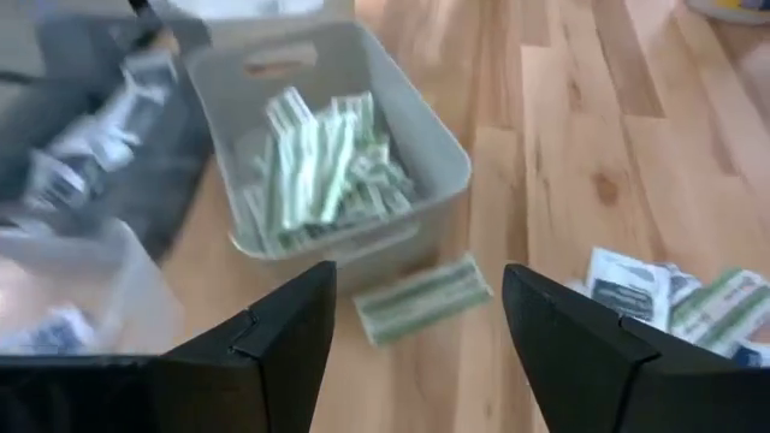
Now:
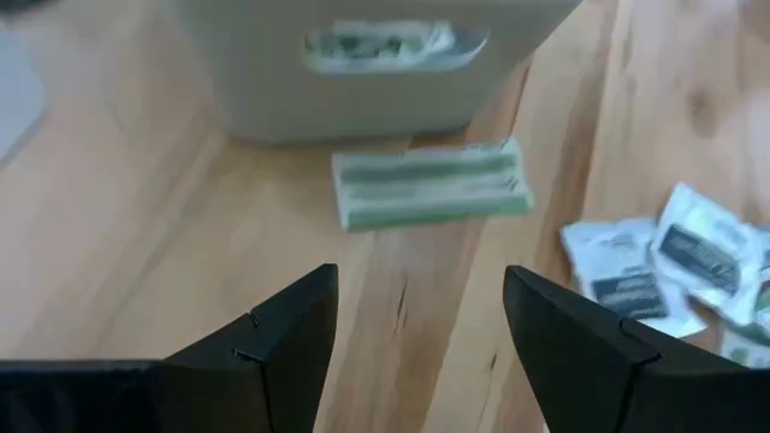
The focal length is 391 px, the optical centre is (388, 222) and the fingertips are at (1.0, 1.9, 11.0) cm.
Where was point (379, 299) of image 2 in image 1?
[405, 385]
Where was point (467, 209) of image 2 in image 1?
[449, 309]
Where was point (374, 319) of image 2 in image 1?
[405, 398]
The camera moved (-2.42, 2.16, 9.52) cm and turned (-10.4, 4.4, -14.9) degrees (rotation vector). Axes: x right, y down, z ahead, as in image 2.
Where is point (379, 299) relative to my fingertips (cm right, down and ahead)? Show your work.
In image 1: (405, 385)
Lens distortion: small
With the camera's turn undone = (405, 385) rotated by (10.4, -4.4, 14.9) degrees = (344, 303)
Shift in x = 344 - 379 = -35 px
Pixels from centre = 344 - 388 = -44 px
Depth = (focal length * move right - pixels from centre * move ahead) / shift = (391 * (-2.42) - (-44) * 9.52) / (-35) = (-946.22 - (-418.88)) / (-35) = -527.34 / (-35) = 15.1 cm
Right of the camera = (x - centre x) * depth / focal length = (379 - 388) * 15.1 / 391 = -0.3 cm
Down from the camera = (y - centre y) * depth / focal length = (299 - 222) * 15.1 / 391 = 3.0 cm
From the fingertips = (right, down, depth) - fingertips = (-0.3, 3.0, 15.1) - (1.0, 1.9, 11.0) = (-1.3, 1.1, 4.1) cm
Between the fingers? no
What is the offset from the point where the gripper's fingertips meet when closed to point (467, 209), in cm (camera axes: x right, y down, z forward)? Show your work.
In image 1: (449, 309)
Lens distortion: small
With the camera's turn undone = (449, 309) rotated by (10.4, -4.4, 14.9) degrees = (403, 245)
Shift in x = 403 - 467 = -64 px
Pixels from centre = 403 - 388 = 15 px
Depth = (focal length * move right - pixels from centre * move ahead) / shift = (391 * (-2.42) - 15 * 9.52) / (-64) = (-946.22 - 142.8) / (-64) = -1089.02 / (-64) = 17.0 cm
Right of the camera = (x - centre x) * depth / focal length = (467 - 388) * 17.0 / 391 = 3.4 cm
Down from the camera = (y - centre y) * depth / focal length = (209 - 222) * 17.0 / 391 = -0.6 cm
From the fingertips = (right, down, depth) - fingertips = (3.4, -0.6, 17.0) - (1.0, 1.9, 11.0) = (2.4, -2.5, 6.0) cm
Between the fingers? no
